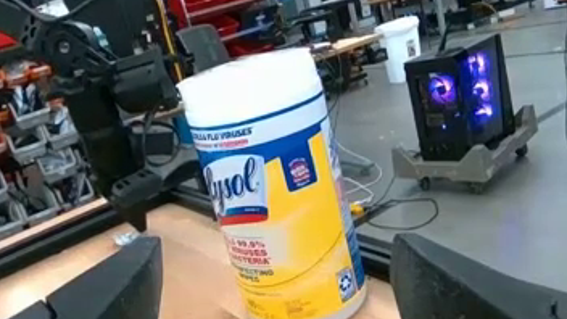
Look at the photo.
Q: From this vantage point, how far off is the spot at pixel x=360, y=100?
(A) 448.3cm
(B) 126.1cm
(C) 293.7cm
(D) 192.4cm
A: A
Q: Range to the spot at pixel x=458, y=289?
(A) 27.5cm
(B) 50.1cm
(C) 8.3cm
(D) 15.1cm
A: C
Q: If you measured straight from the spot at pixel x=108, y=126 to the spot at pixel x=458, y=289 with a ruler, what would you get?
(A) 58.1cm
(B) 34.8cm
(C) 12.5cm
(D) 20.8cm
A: A
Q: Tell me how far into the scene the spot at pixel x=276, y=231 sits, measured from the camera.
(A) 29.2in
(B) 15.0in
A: B
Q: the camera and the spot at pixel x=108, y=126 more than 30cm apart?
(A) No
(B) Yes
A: B
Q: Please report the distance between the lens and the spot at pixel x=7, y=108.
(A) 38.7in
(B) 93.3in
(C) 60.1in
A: B
